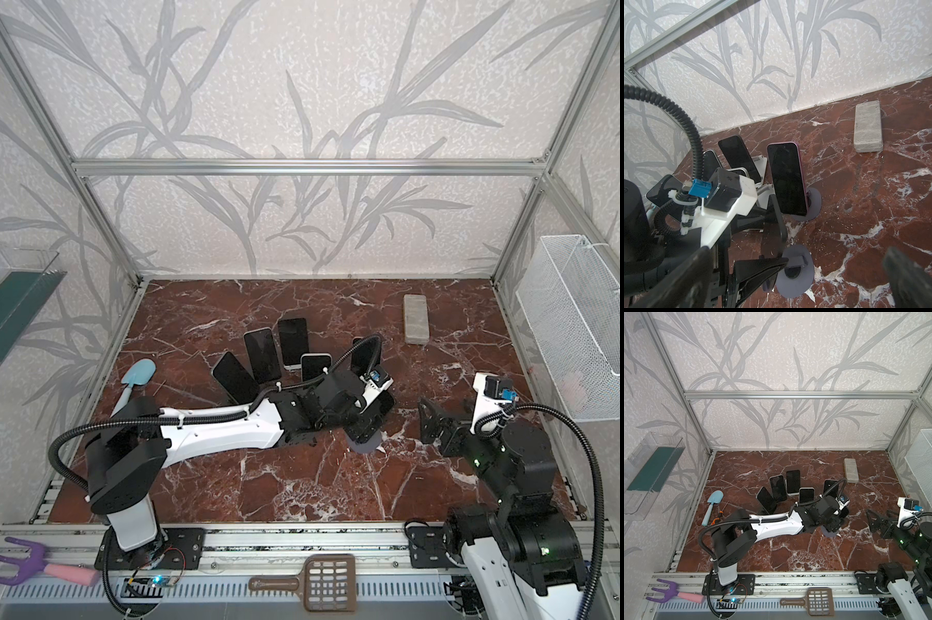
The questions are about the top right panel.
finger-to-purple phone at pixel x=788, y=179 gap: 254 millimeters.
